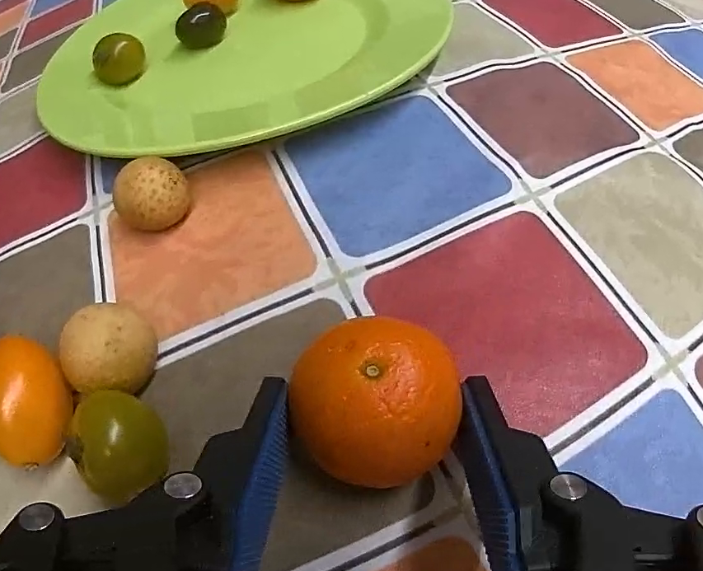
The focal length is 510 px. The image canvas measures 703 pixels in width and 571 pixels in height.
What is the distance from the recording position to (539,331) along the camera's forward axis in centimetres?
14.2

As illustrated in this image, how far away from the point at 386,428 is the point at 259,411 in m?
0.026

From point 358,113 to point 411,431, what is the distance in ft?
0.481

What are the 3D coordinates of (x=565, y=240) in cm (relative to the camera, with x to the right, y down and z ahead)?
(7.2, -1.5, 16.0)

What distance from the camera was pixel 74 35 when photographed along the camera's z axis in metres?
0.246

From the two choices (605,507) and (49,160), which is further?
(49,160)

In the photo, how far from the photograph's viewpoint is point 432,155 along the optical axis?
187 millimetres

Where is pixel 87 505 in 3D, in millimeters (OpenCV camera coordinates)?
(-74, 63, 120)

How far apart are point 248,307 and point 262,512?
0.079 metres

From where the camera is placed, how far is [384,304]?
0.152 metres

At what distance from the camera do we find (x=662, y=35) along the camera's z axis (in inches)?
9.62

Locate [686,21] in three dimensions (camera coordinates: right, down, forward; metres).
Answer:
(0.231, -0.180, 0.260)

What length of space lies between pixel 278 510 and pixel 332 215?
9.8cm

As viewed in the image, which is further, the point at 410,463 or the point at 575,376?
the point at 575,376

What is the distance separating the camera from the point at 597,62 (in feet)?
0.732

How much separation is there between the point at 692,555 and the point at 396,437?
0.201 feet

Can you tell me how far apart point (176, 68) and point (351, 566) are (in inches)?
9.24

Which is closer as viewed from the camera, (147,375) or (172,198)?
(147,375)

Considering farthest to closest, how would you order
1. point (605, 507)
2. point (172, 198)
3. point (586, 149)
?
point (586, 149), point (172, 198), point (605, 507)

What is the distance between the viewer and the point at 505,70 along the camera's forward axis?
0.220 m

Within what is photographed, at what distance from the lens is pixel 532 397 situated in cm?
13.1

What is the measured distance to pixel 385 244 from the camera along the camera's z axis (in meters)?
0.164

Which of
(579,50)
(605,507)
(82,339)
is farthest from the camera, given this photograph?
(579,50)
